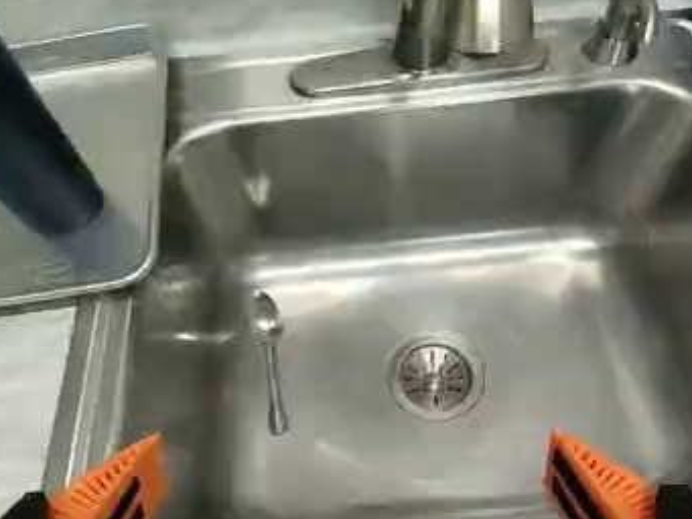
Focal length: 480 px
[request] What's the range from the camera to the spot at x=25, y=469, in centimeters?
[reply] 32.1 centimeters
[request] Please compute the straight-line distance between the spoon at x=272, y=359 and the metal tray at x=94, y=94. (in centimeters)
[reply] 34.1 centimeters
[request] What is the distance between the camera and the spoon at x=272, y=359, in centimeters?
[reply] 57.9 centimeters
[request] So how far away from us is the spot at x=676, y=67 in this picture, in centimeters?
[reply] 50.6 centimeters
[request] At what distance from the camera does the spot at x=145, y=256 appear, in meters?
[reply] 0.382 meters
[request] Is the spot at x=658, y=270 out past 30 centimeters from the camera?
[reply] Yes
